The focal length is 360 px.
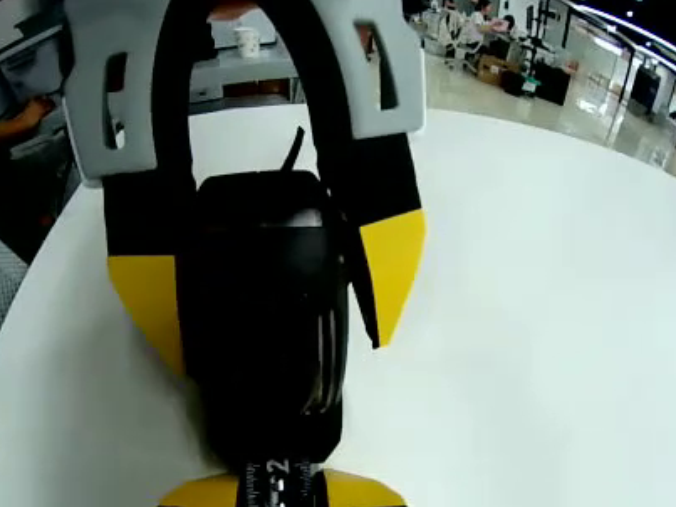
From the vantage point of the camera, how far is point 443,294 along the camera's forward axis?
19.0 cm

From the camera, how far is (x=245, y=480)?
3.54 inches

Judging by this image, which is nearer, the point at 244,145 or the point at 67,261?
the point at 67,261

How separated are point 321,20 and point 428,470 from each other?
6.12 inches

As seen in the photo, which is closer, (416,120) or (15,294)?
(416,120)

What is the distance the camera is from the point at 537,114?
320.2cm

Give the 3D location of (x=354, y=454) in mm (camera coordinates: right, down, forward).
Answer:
(9, 77, 123)

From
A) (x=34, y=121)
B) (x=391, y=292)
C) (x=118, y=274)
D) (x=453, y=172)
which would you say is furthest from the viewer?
(x=34, y=121)

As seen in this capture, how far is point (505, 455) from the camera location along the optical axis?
124mm

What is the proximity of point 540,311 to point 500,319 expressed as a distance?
1.34 inches

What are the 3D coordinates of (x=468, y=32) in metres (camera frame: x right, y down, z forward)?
(1.790, -2.914, 3.770)

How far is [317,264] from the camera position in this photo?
0.092 m

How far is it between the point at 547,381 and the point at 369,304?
11.8 centimetres

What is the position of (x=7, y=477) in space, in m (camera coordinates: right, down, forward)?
(-0.151, 0.099, 0.084)

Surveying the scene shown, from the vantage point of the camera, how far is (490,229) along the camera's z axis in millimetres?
241

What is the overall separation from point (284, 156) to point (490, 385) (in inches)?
9.26

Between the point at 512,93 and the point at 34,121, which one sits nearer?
the point at 34,121

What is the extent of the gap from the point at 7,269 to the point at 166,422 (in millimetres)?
181

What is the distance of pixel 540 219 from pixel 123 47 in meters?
0.296

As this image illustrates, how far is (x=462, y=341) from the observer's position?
168 mm

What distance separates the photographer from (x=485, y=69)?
3707 millimetres

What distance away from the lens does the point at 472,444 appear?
0.128m

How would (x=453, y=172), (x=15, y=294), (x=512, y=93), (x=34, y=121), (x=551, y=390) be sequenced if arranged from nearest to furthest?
1. (x=551, y=390)
2. (x=15, y=294)
3. (x=453, y=172)
4. (x=34, y=121)
5. (x=512, y=93)
